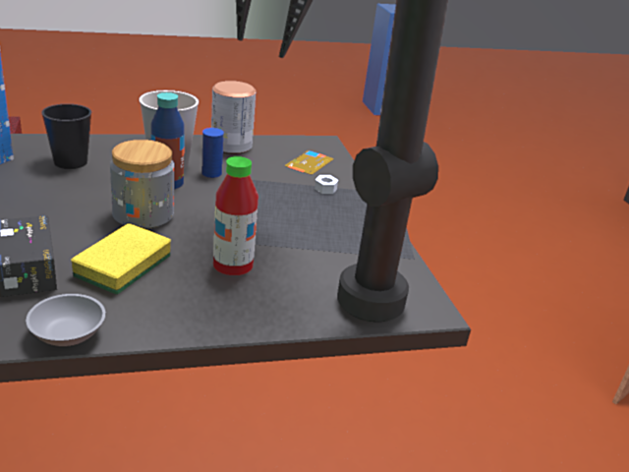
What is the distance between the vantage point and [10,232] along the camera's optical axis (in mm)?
799

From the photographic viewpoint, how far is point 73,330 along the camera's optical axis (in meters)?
0.72

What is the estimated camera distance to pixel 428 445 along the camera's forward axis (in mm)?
1864

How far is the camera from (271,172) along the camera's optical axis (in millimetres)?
1128

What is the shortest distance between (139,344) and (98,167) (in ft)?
1.47

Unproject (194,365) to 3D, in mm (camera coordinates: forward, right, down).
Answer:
(738, -133, 143)

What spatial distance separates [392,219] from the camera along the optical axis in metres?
0.75

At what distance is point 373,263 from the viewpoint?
0.78 meters

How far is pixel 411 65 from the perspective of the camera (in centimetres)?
66.5

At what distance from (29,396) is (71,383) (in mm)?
113

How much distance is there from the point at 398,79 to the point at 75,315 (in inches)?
17.03

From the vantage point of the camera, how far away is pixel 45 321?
2.372 ft

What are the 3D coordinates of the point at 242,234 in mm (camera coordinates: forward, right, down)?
(825, -89, -2)

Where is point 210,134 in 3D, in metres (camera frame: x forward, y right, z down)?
(1.054, -0.163, -0.160)

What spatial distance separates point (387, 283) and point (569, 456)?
1.38m

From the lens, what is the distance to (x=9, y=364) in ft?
2.22
